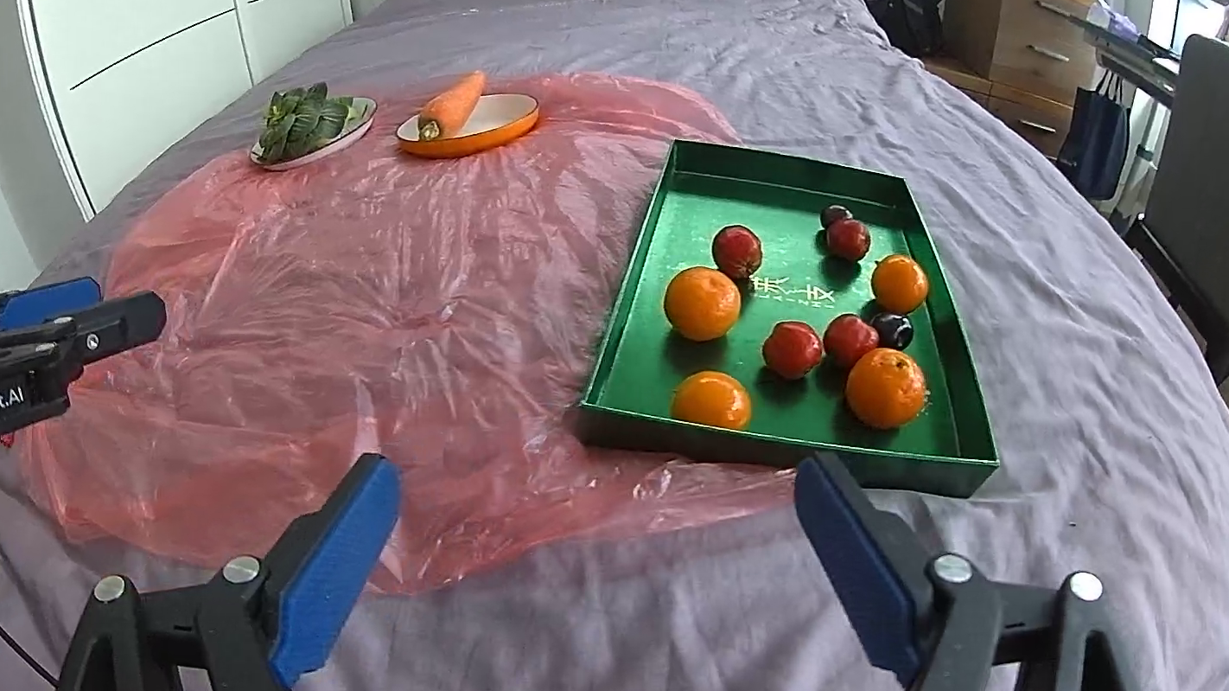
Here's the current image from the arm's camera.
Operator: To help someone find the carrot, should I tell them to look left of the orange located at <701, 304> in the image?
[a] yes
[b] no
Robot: a
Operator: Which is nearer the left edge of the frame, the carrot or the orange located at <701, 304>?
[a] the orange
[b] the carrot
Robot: b
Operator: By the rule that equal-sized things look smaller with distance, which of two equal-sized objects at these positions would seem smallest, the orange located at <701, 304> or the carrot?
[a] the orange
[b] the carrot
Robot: b
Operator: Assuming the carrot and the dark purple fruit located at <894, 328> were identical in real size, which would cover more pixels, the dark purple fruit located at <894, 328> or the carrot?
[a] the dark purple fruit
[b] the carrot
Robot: a
